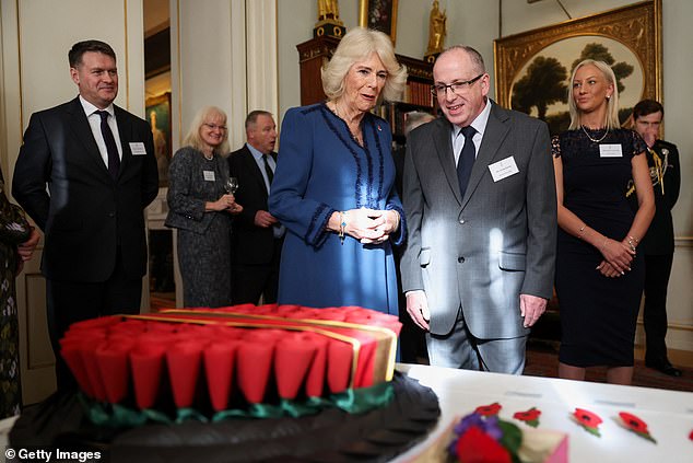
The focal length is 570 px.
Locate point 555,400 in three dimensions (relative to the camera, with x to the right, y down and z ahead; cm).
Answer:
(38, 30, 103)

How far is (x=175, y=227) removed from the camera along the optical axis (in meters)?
3.62

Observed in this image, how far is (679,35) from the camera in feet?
16.4

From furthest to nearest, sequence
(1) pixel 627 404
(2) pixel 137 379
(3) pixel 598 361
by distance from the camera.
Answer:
(3) pixel 598 361 → (1) pixel 627 404 → (2) pixel 137 379

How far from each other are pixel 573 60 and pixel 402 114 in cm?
178

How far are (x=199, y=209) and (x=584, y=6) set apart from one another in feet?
14.3

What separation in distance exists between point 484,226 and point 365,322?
100 centimetres

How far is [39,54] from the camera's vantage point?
11.6 feet

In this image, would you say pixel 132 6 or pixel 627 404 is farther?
pixel 132 6

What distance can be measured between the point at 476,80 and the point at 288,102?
3243 millimetres

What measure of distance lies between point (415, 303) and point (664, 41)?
14.8 ft

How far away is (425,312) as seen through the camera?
1.92 m

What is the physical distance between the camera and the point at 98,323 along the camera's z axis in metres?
0.96

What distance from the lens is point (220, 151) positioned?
391 centimetres

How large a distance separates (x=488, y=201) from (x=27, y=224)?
1710 mm

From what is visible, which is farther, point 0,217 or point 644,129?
point 644,129

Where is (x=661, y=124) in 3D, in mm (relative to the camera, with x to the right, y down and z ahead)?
(2790, -948, 5074)

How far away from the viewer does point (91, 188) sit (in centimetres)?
269

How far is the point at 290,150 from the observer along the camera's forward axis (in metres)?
1.92

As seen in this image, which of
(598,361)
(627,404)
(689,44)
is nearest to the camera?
(627,404)

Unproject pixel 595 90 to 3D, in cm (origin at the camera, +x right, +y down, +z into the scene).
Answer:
(110, -63, 254)

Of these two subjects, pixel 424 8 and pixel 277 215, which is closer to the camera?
pixel 277 215

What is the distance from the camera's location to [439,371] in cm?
120
